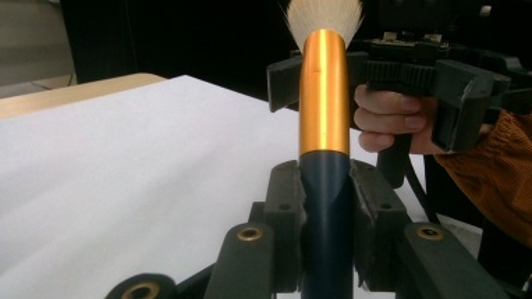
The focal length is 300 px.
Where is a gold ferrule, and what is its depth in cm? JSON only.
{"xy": [323, 107], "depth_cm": 8.8}
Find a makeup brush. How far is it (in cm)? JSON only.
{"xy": [323, 20], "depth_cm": 10.3}
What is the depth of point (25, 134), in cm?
33.2
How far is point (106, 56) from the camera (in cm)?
124.7
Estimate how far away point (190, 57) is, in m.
1.171
